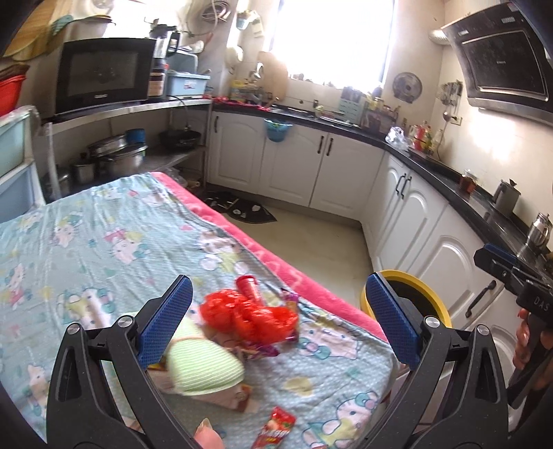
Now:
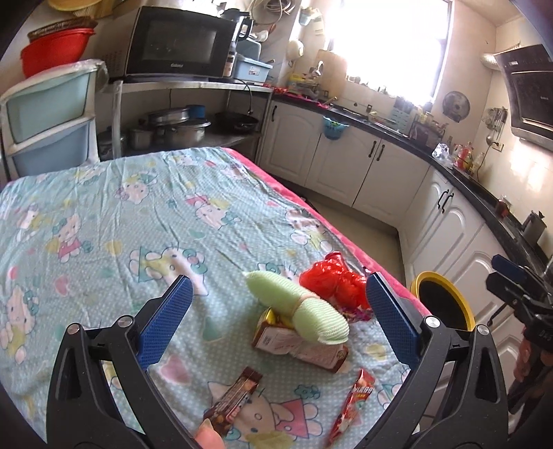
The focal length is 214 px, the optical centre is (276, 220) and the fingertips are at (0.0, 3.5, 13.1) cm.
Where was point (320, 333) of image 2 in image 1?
[177, 384]
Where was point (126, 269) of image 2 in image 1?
[55, 313]
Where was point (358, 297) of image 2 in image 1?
[255, 332]
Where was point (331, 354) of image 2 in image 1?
[227, 396]
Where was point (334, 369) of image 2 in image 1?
[239, 409]
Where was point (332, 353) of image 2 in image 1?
[227, 395]
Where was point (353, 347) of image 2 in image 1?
[265, 384]
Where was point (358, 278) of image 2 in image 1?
[254, 310]
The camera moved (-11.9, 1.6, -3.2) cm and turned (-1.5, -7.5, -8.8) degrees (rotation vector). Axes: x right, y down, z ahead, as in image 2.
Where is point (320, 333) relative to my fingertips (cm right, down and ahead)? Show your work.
In image 1: (177, 384)
Lens distortion: too large to triangulate
Depth ~ 16.4 cm
Right of the camera ~ 3.9 cm
Down from the camera ~ 9.9 cm
From the fingertips = (right, down, depth) - fingertips = (3.9, 9.9, 16.4) - (0.0, 3.5, 13.1) = (3.9, 6.4, 3.3) cm
Between the fingers? no
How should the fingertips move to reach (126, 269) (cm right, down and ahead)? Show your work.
In image 1: (55, 313)
Lens distortion: too large to triangulate
Depth ~ 23.9 cm
Right of the camera ~ -20.9 cm
Down from the camera ~ 7.0 cm
From the fingertips = (right, down, depth) - fingertips = (-20.9, 7.0, 23.9) - (0.0, 3.5, 13.1) = (-20.9, 3.5, 10.8) cm
Between the fingers? no
